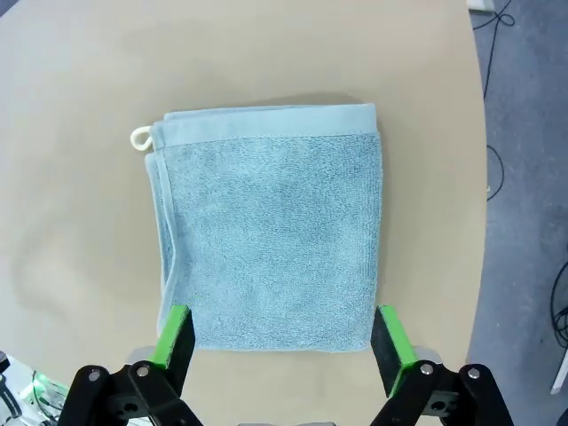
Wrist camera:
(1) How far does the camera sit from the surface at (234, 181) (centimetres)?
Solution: 22.3 centimetres
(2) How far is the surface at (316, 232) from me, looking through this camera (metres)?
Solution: 0.215 metres
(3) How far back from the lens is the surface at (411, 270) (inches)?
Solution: 9.0 inches
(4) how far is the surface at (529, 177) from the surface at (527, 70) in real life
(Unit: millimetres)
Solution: 404 millimetres
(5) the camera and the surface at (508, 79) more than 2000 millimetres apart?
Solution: no
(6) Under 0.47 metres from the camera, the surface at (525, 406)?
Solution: no
